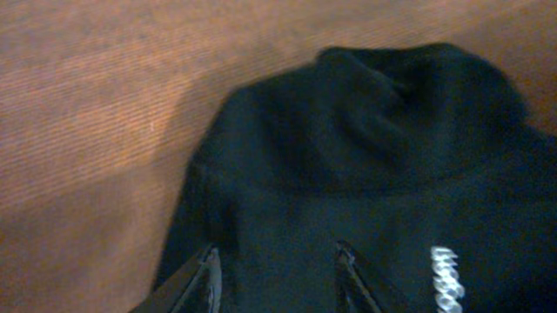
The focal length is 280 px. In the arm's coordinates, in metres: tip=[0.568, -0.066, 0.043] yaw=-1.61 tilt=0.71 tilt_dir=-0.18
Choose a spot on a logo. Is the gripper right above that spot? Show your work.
Logo: at (449, 289)
Where the gripper would land: (266, 248)
Offset right in the image ≈ 0.091 m
Offset up in the image ≈ -0.019 m
Image right, in the arm's axes = (cos(yaw), sin(yaw)) = (cos(-1.61), sin(-1.61)) = (-0.039, -0.999)
Image up, in the arm's axes = (-sin(yaw), cos(yaw)) = (0.999, -0.039)
Move = offset right * image right + offset up * image up = 0.091 * (-0.039, -0.999) + (-0.019) * (0.999, -0.039) = (-0.023, -0.090) m
New position = tip + move = (0.568, -0.066) + (-0.023, -0.090) = (0.545, -0.156) m
Length of the move = sqrt((-0.023)^2 + (-0.090)^2) = 0.093 m
Lined up (within 0.02 m)? 0.093 >= 0.02, so no
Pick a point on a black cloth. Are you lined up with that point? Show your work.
Black cloth: at (374, 150)
Where the gripper would land: (266, 248)
Offset right in the image ≈ 0.054 m
Offset up in the image ≈ 0.049 m
Image right, in the arm's axes = (cos(yaw), sin(yaw)) = (cos(-1.61), sin(-1.61)) = (-0.039, -0.999)
Image up, in the arm's axes = (-sin(yaw), cos(yaw)) = (0.999, -0.039)
Move = offset right * image right + offset up * image up = 0.054 * (-0.039, -0.999) + 0.049 * (0.999, -0.039) = (0.047, -0.056) m
New position = tip + move = (0.568, -0.066) + (0.047, -0.056) = (0.615, -0.122) m
Length of the move = sqrt(0.047^2 + (-0.056)^2) = 0.073 m
Lined up (within 0.02 m)? 0.073 >= 0.02, so no
